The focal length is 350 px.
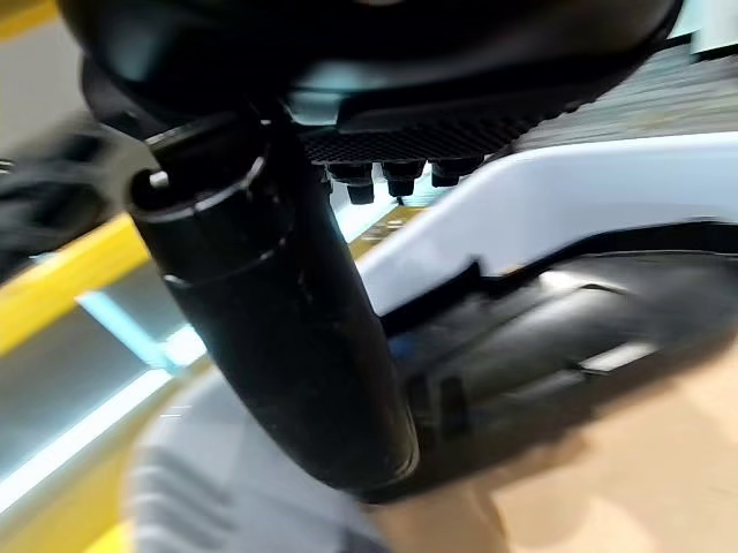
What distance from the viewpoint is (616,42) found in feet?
0.145

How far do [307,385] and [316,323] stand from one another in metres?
0.013

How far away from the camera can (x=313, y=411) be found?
0.220ft

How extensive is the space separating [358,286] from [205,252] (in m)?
0.027

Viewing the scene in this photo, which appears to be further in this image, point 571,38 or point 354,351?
point 354,351

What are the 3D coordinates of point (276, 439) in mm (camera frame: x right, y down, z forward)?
(-20, 32, 75)

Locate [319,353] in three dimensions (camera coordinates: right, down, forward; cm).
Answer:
(-0.8, 1.1, 6.1)

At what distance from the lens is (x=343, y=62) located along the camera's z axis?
0.045 m

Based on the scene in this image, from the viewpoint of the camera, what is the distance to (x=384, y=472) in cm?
8.1

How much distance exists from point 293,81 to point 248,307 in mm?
33

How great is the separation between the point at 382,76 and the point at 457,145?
0.022 m

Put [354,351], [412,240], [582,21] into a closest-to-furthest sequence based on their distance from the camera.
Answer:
[582,21]
[354,351]
[412,240]

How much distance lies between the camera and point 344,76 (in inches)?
1.85

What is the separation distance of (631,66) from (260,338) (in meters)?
0.067

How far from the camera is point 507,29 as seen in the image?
43 mm

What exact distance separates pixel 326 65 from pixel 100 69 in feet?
0.095

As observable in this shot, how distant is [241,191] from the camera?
4.6 cm

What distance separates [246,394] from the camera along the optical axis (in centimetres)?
6.6

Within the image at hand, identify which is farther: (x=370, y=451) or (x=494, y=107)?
(x=370, y=451)

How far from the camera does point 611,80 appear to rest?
49mm

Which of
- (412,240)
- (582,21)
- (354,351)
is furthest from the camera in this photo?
(412,240)

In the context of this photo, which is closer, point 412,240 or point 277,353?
point 277,353

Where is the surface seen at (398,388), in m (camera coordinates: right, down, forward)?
(0.007, 0.023, 0.081)
